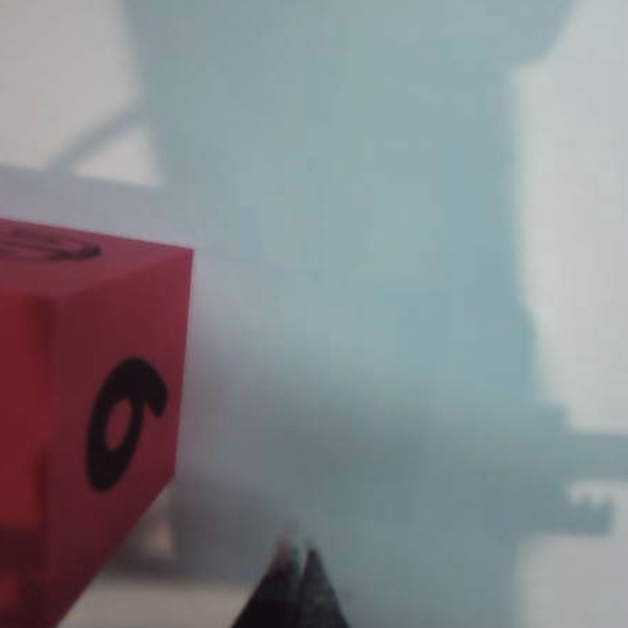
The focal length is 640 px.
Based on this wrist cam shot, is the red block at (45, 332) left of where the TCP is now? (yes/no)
Yes
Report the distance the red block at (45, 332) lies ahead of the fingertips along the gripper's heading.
~7 millimetres
